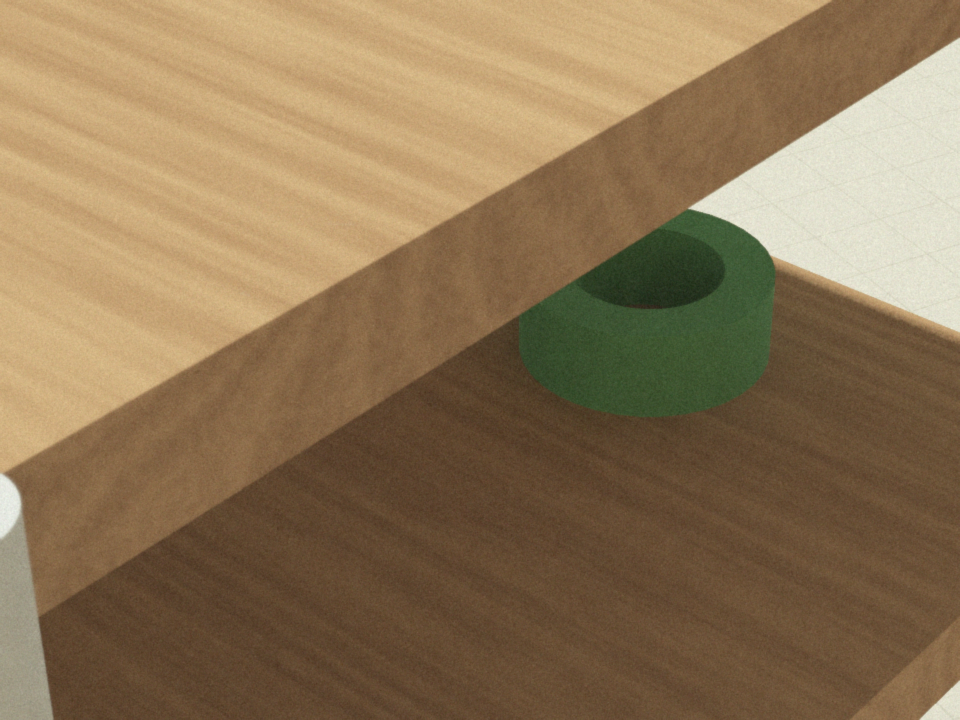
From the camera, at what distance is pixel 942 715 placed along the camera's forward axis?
1.969 feet

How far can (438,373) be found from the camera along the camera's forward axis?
0.459m

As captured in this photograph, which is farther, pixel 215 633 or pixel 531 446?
pixel 531 446

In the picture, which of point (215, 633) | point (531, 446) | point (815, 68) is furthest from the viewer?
point (531, 446)

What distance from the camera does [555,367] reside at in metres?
0.449

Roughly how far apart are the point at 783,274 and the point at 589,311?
0.066 metres

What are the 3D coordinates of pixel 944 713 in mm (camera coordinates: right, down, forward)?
(125, 95, 601)

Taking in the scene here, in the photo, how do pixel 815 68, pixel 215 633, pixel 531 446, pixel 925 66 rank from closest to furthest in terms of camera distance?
pixel 815 68 < pixel 215 633 < pixel 531 446 < pixel 925 66

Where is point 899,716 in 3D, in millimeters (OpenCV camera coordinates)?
(73, 62, 389)

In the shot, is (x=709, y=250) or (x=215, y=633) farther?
(x=709, y=250)

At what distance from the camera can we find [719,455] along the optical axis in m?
0.434

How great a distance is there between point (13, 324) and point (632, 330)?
0.231 m

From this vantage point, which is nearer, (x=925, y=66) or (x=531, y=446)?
(x=531, y=446)

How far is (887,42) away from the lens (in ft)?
0.967

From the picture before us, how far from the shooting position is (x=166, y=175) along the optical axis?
24.3 cm

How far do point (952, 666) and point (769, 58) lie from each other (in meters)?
0.165

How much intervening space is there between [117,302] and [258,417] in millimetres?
18

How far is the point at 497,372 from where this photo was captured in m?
0.459

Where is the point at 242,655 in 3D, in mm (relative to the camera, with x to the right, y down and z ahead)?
(-41, 51, 387)

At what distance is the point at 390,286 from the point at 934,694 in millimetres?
202

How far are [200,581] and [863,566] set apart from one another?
12.0 cm

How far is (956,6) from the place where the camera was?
30.6 cm

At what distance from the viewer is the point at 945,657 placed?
396 mm
